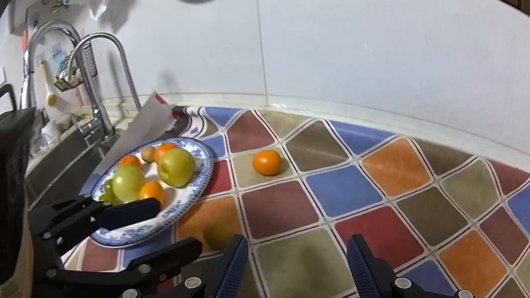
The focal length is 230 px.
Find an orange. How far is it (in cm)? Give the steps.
Pixel: (266, 161)
Edge pixels: (252, 162), (281, 162)
Apparent size = 281 - 252 = 29 px
Real size ≈ 3.5 cm
Distance = focal length × real size / apparent size = 230 × 3.5 / 29 = 27.8 cm
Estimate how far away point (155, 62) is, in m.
0.362
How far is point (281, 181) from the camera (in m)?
0.267
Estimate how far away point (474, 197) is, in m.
0.221
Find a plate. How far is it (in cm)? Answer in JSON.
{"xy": [178, 201], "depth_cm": 23.8}
